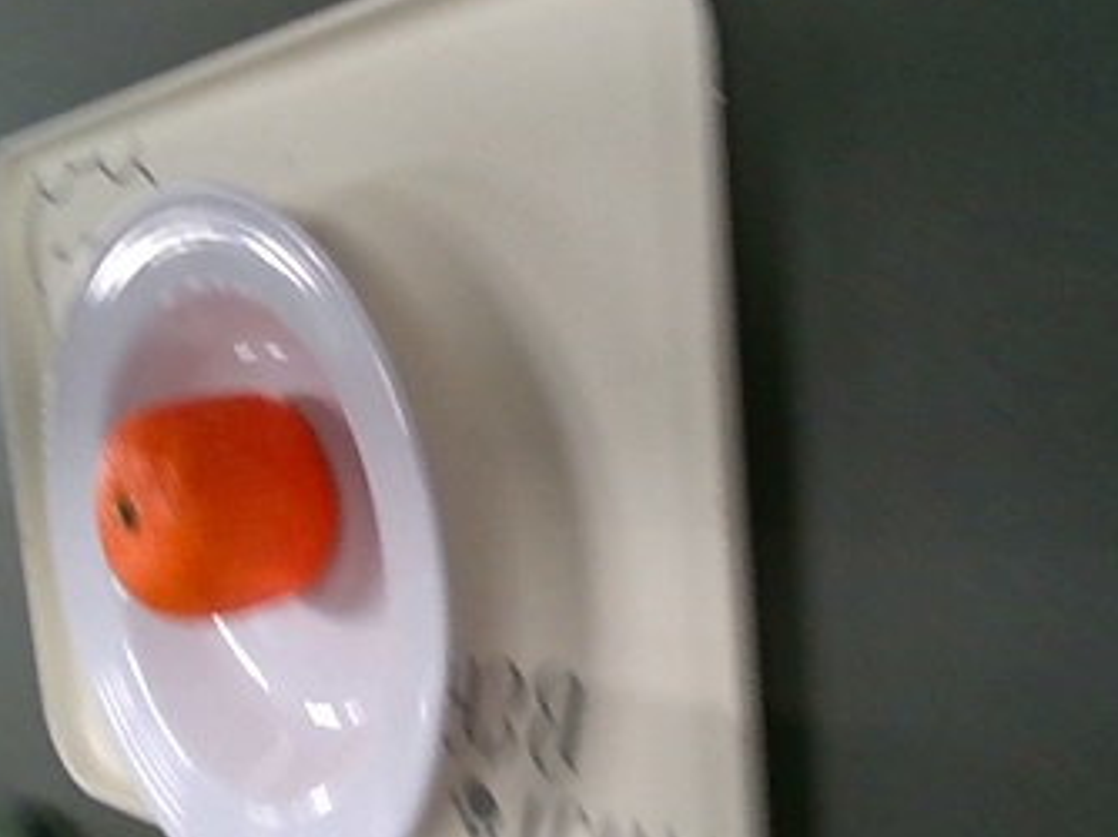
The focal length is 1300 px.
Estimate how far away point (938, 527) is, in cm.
26.4
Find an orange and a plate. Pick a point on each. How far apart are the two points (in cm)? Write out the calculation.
Orange: at (215, 497), depth: about 36.0 cm
Plate: at (276, 724), depth: about 43.7 cm
Difference across the image: about 7.7 cm
Depth difference = 43.7 - 36.0 = 7.7 cm
Straight-line distance = sqrt(difference across the image^2 + depth difference^2) = sqrt(7.7^2 + 7.7^2) = 10.9 cm
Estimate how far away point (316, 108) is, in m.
0.385
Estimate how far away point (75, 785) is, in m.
0.580
